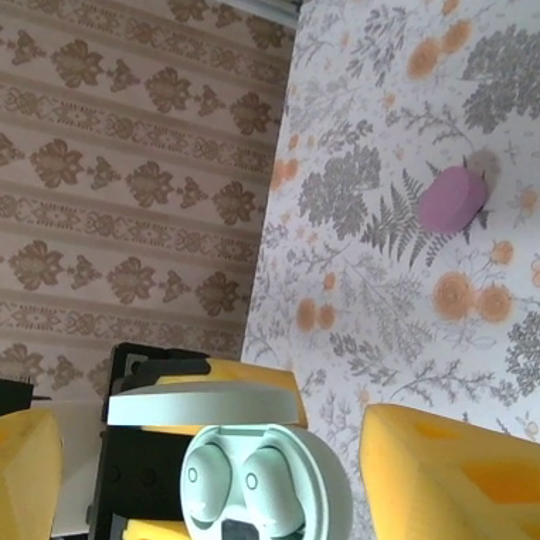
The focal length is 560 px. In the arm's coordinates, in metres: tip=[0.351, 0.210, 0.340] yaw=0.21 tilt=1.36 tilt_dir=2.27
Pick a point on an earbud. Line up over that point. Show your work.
Earbud: at (271, 498)
Going straight down, the gripper lands: right of the picture
Error right in the picture ~ -0.047 m
Error up in the picture ~ -0.002 m
Picture right, in the arm's axes = (cos(yaw), sin(yaw)) = (cos(0.21), sin(0.21)) = (0.978, 0.208)
Picture up, in the arm's axes = (-sin(yaw), cos(yaw)) = (-0.208, 0.978)
Move = error right * picture right + error up * picture up = -0.047 * (0.978, 0.208) + (-0.002) * (-0.208, 0.978) = (-0.046, -0.012) m
Goal = tip + move = (0.351, 0.210) + (-0.046, -0.012) = (0.305, 0.198) m
Length of the move = sqrt((-0.046)**2 + (-0.012)**2) = 0.048 m
Lined up before the move (within 0.02 m)? 0.048 >= 0.02, so no
